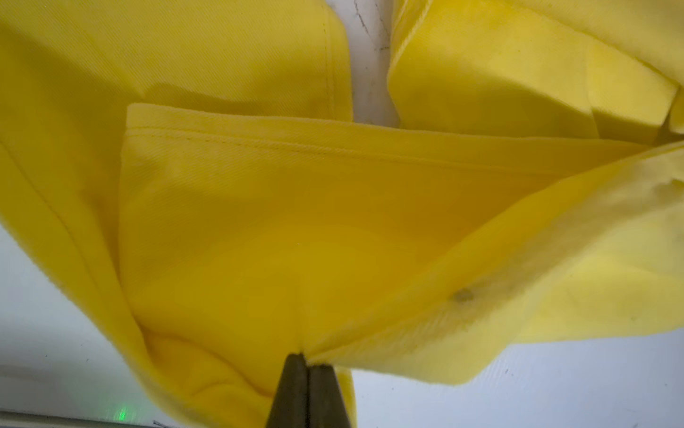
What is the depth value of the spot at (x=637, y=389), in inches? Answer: 12.2
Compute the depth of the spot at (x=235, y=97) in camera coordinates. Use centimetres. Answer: 15.7
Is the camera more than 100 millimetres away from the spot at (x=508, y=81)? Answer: Yes.
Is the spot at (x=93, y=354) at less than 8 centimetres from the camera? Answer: No.
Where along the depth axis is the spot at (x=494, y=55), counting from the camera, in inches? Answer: 6.4
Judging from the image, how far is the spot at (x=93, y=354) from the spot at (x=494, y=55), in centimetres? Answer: 27.1
